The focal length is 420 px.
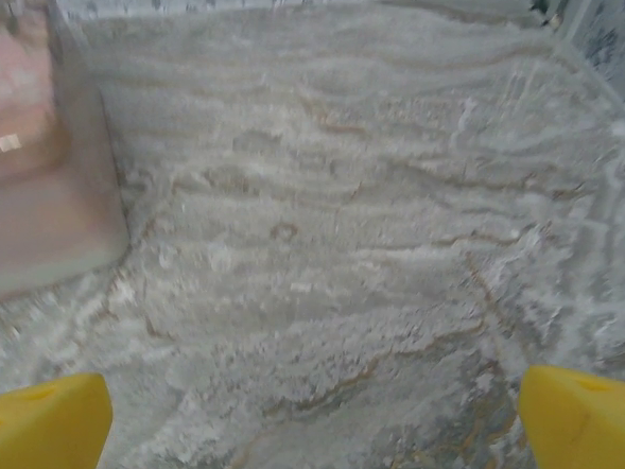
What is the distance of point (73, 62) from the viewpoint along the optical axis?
0.744 ft

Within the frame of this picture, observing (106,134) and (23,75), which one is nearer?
(23,75)

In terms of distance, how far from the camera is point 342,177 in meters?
0.25

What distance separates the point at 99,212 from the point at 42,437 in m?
0.14

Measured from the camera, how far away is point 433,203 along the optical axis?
0.777 ft

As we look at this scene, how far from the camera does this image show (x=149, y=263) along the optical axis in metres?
0.22

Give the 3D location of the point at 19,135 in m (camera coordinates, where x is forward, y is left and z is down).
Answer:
(0.147, 0.106, -0.036)

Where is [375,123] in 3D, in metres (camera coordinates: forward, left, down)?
(0.279, -0.042, -0.075)

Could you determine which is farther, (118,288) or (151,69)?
(151,69)

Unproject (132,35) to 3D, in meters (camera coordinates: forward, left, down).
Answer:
(0.357, 0.158, -0.174)

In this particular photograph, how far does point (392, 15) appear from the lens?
14.54 inches

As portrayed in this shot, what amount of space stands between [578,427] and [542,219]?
0.18 meters

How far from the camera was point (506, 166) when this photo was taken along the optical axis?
253mm

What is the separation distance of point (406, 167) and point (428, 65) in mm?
117

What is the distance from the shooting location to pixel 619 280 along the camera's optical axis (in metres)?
0.20

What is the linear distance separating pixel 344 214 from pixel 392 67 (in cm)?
15.3

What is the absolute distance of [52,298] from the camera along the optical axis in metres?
0.20

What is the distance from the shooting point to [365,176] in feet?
0.82

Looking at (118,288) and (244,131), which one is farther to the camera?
(244,131)

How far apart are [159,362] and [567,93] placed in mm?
318

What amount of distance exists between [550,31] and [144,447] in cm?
41.4

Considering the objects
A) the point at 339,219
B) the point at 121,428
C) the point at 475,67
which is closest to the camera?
the point at 121,428

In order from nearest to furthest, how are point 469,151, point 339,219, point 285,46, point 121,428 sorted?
point 121,428 < point 339,219 < point 469,151 < point 285,46
